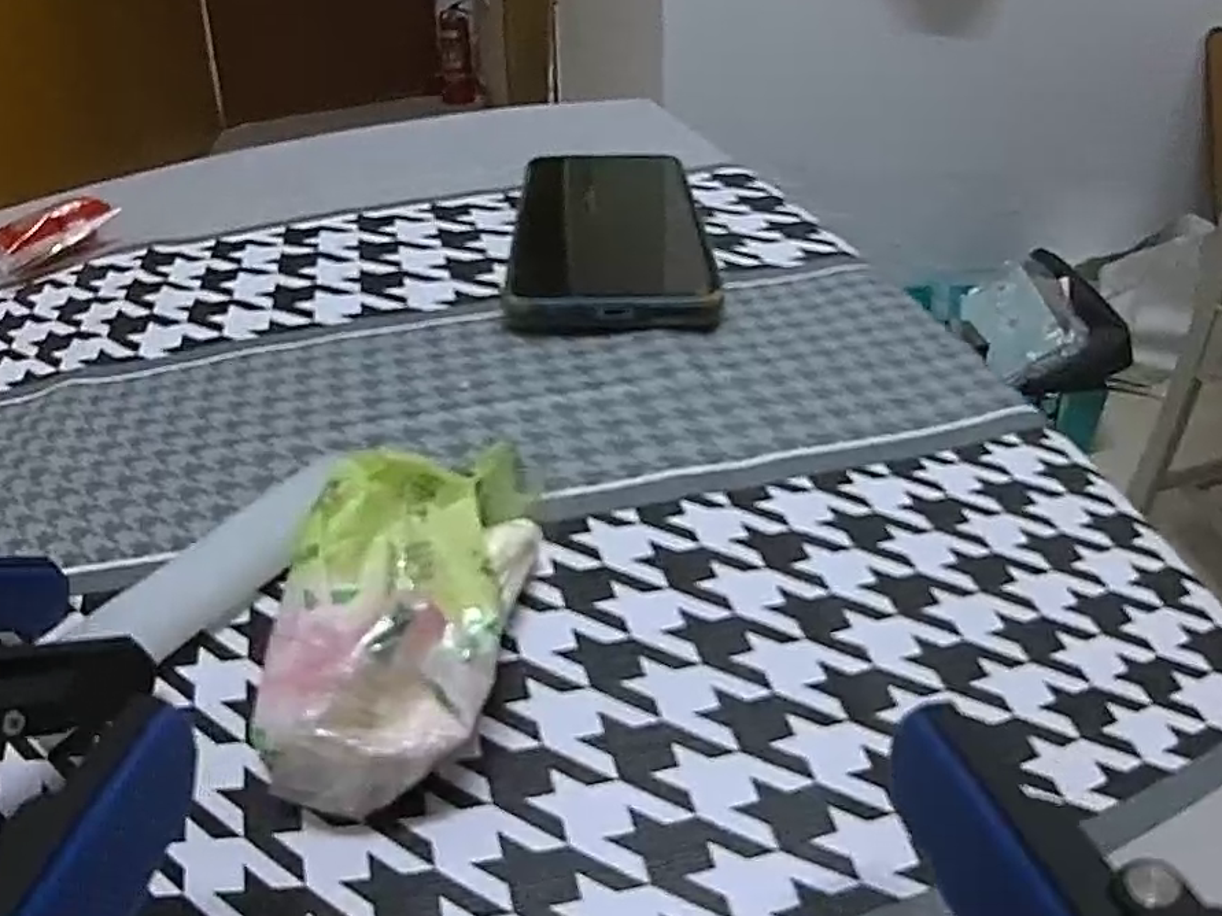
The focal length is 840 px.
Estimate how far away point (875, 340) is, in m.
0.275
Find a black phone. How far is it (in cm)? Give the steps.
Location: (611, 239)
Opposite edges: (513, 245), (708, 241)
Apparent size = sqrt((708 - 513)^2 + (245 - 241)^2) = 195 px
Real size: about 7.6 cm
Depth = focal length * real size / apparent size = 840 * 7.6 / 195 = 32.7 cm
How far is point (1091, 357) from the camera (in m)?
1.232
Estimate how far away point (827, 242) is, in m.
0.342
